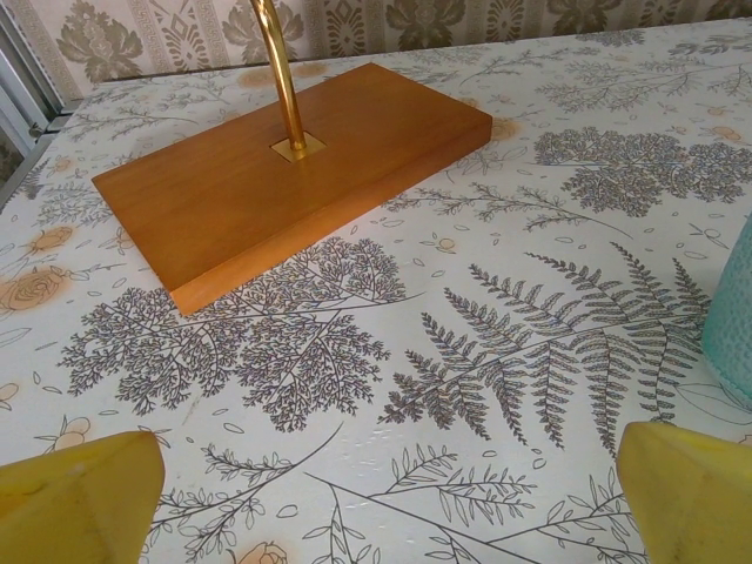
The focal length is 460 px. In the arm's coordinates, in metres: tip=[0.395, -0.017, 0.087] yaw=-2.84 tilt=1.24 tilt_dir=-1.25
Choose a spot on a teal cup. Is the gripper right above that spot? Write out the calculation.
Teal cup: pixel (734, 317)
Going straight down, the gripper lands at: (402, 548)
Offset right in the picture ≈ 0.117 m
Offset up in the picture ≈ 0.058 m
Picture right, in the arm's axes = (cos(yaw), sin(yaw)) = (cos(-2.84), sin(-2.84)) = (-0.955, -0.297)
Picture up, in the arm's axes = (-sin(yaw), cos(yaw)) = (0.297, -0.955)
Move = offset right * picture right + offset up * picture up = 0.117 * (-0.955, -0.297) + 0.058 * (0.297, -0.955) = (-0.095, -0.090) m
Target = tip + move = (0.395, -0.017) + (-0.095, -0.090) = (0.300, -0.107) m
Length of the move = sqrt((-0.095)^2 + (-0.090)^2) = 0.131 m
Lined up (within 0.02 m)? 0.131 >= 0.02, so no
